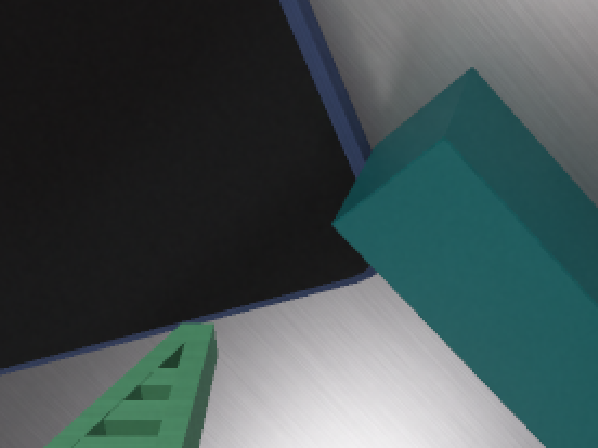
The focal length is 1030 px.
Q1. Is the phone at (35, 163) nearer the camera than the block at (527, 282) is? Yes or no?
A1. no

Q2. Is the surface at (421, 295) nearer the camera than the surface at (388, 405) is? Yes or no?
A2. yes

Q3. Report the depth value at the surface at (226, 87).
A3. 6.4 in

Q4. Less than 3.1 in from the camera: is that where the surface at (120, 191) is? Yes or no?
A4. no

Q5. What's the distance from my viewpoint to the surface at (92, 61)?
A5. 6.6 in

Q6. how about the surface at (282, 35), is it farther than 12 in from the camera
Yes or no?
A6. no

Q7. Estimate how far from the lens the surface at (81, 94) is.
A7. 6.7 in

